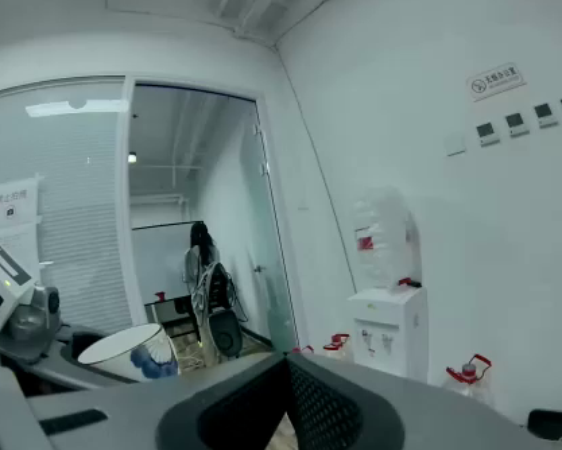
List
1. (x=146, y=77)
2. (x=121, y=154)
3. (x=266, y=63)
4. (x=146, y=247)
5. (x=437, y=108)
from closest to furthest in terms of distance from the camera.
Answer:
(x=437, y=108) → (x=121, y=154) → (x=146, y=77) → (x=266, y=63) → (x=146, y=247)

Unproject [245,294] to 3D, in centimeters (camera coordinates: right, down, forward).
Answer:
(-46.7, 90.5, 255.7)

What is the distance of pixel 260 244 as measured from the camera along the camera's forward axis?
6.951 ft

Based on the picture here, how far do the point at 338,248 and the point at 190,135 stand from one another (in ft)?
9.57

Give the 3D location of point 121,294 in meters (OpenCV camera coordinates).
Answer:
(-0.771, 0.316, 0.812)

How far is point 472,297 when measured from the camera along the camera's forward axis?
2.168ft

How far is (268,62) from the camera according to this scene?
1.61 m

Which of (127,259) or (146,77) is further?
(146,77)

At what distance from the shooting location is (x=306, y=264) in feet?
4.57

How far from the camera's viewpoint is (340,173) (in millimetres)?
1258

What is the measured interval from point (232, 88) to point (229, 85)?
1.29 inches

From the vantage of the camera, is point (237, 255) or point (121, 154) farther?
point (237, 255)

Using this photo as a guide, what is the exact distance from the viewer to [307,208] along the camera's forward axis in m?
1.48

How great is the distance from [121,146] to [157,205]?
11.192ft

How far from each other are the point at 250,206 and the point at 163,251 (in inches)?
46.56

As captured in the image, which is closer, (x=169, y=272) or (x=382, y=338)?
(x=382, y=338)

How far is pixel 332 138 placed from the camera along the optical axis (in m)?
1.28

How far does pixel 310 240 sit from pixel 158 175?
12.571 ft

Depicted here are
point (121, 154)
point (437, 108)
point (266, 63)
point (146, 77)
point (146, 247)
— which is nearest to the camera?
point (437, 108)

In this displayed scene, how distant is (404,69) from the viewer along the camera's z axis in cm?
84.0

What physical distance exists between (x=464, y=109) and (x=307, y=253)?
1223 mm

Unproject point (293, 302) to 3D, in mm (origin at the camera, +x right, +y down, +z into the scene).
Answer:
(79, 518, 1296)

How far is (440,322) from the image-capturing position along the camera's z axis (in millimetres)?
773
